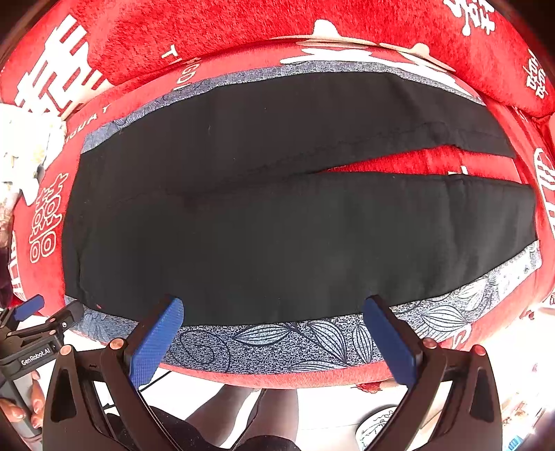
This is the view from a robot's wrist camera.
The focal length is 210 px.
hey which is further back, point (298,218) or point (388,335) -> That's point (298,218).
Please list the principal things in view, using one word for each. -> Garment, cover, gripper, hand, legs, shoe
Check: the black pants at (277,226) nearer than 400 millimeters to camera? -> yes
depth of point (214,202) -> Roughly 184 millimeters.
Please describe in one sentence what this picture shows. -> A black garment with a patterned grey edge lies on a red cover printed with white characters, with gripper jaws bearing blue pads in the foreground and a person's legs visible below.
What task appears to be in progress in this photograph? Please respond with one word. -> Folding
